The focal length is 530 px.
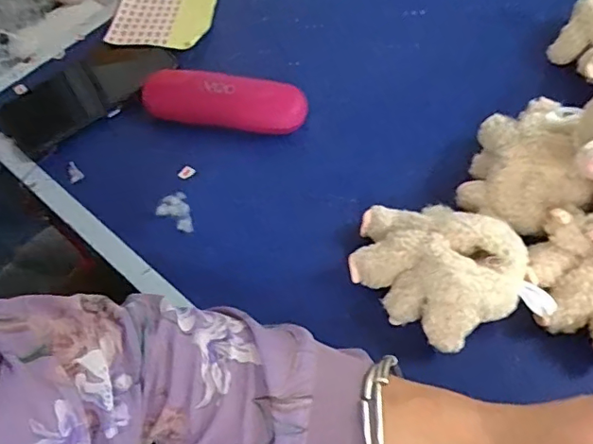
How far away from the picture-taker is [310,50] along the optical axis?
0.54 m

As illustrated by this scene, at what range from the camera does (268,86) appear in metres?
0.48

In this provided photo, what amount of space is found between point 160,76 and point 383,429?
367mm

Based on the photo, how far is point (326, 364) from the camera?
32.6cm

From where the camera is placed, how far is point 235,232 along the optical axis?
44.7cm

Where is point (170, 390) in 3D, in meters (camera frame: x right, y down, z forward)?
(-0.074, 0.100, 0.320)

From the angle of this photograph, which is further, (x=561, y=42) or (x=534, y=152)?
(x=561, y=42)

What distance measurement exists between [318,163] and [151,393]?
0.24 meters

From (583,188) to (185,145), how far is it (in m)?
0.33

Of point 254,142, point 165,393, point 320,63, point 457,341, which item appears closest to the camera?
point 165,393

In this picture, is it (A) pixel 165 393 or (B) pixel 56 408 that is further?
(A) pixel 165 393

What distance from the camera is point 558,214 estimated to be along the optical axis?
36.5cm

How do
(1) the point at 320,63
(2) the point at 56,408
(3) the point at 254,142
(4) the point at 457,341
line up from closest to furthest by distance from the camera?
1. (2) the point at 56,408
2. (4) the point at 457,341
3. (3) the point at 254,142
4. (1) the point at 320,63

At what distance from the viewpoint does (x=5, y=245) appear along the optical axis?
616 mm

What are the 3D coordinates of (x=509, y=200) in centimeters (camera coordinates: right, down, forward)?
(16.1, -1.6, 39.8)

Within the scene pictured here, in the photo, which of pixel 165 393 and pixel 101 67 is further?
pixel 101 67

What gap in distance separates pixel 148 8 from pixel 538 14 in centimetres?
41.1

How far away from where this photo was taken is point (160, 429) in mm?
323

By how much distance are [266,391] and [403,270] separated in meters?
0.13

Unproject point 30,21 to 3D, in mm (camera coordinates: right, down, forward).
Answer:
(-290, -220, 598)

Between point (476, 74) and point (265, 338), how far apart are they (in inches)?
13.85

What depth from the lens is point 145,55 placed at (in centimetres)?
54.1

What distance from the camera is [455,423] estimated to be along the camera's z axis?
0.975ft
